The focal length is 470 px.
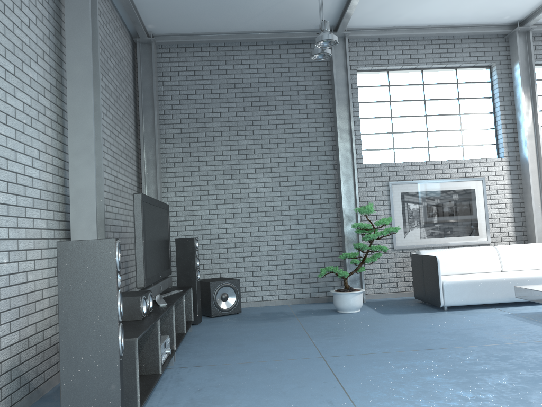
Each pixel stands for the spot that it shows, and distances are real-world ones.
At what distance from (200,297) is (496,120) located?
5.27 meters

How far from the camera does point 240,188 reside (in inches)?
272

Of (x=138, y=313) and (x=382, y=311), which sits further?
(x=382, y=311)

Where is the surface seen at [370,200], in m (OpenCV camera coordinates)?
(1.48, -0.05, 7.02)

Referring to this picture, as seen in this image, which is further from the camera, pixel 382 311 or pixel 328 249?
pixel 328 249

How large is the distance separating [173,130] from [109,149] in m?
1.76

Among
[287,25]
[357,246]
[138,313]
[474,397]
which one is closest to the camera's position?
[474,397]

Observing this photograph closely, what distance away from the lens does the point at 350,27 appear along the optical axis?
6921 millimetres

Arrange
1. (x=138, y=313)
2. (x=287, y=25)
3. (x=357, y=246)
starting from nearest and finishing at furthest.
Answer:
(x=138, y=313), (x=357, y=246), (x=287, y=25)

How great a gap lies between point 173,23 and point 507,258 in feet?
18.1

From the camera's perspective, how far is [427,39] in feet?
23.8

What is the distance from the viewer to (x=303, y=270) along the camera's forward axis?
689 cm

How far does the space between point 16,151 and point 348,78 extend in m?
4.91

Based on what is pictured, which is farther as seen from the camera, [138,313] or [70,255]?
[138,313]

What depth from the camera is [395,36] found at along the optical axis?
23.1 ft

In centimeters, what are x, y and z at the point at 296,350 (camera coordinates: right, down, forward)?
(23, 129, 415)

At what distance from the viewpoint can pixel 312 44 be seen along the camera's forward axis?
7139 millimetres

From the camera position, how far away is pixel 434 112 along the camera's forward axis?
24.2 ft

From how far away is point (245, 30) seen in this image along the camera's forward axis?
6814 mm

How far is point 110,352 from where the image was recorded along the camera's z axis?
2.03 metres

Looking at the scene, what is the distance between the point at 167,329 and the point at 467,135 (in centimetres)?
566

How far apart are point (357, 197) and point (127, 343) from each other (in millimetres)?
4665

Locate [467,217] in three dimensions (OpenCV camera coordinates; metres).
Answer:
(2.95, 0.20, 7.07)
